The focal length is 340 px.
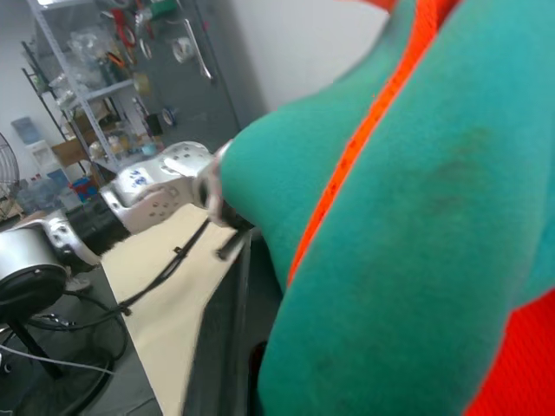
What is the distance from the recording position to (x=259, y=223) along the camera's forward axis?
0.07 metres

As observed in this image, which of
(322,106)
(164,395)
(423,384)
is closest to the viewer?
(423,384)

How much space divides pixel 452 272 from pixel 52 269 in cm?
33.9

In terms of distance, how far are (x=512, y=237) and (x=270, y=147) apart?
0.153 ft

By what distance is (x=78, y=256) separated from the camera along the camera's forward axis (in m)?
0.32

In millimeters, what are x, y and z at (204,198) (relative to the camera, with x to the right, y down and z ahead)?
(-67, -9, 333)

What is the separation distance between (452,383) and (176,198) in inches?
12.52

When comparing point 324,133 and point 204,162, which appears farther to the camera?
point 204,162

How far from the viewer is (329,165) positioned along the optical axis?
6.5cm

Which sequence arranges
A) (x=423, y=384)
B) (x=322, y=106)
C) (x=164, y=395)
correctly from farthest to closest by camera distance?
(x=164, y=395), (x=322, y=106), (x=423, y=384)

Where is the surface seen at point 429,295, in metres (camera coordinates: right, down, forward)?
(0.024, 0.013, 0.052)

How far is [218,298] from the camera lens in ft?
0.21

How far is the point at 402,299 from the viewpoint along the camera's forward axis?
53 millimetres

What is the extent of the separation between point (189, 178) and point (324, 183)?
28.6cm

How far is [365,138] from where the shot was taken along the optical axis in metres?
0.06

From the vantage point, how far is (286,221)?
2.67 inches

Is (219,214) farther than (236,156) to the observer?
Yes

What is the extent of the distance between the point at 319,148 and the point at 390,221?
0.02 m

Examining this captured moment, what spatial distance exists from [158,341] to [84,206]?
16.0cm

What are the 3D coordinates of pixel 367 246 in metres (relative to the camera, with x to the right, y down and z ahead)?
(0.015, 0.006, 0.056)

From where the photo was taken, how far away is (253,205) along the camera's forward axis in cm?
7.4

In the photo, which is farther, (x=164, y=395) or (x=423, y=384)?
(x=164, y=395)

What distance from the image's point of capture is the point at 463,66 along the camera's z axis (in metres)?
0.06
